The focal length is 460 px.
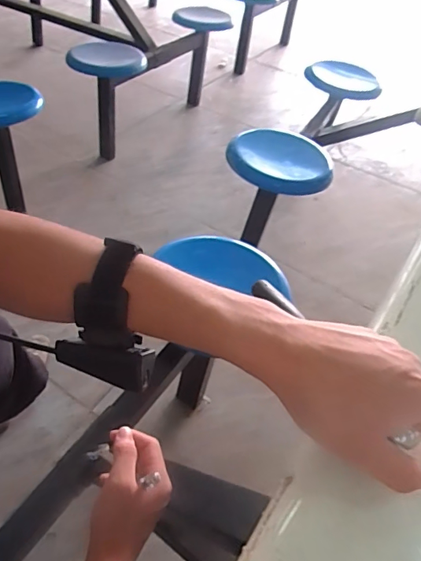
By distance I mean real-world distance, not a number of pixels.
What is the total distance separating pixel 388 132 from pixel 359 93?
604 mm

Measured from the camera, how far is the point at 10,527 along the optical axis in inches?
23.94

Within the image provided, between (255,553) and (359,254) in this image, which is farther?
(359,254)

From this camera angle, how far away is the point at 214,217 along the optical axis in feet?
5.62

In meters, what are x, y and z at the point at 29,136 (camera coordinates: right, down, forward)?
(-0.795, -0.636, 1.882)

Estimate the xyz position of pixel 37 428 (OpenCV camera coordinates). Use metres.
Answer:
(-0.409, 0.345, 1.051)

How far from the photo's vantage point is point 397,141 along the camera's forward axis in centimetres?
219.7

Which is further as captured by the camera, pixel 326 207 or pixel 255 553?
pixel 326 207

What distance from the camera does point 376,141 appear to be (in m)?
2.20

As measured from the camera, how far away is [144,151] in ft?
6.65

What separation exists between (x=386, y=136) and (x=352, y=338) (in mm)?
2142

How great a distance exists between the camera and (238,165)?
1.21 meters

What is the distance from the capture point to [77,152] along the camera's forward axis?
1865 mm

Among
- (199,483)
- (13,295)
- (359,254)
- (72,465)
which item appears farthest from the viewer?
(359,254)

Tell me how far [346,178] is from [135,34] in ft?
3.61

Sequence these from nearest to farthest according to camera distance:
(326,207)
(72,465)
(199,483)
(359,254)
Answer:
1. (199,483)
2. (72,465)
3. (359,254)
4. (326,207)

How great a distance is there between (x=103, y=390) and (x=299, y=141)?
872mm

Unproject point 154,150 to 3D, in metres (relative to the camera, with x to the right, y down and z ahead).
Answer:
(-0.266, -0.615, 2.075)

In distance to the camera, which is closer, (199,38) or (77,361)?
(77,361)

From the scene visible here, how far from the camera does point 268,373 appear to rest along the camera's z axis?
0.952ft

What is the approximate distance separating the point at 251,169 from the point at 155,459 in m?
0.88

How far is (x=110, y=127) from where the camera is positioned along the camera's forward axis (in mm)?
1809

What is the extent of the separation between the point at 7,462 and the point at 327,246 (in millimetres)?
1267
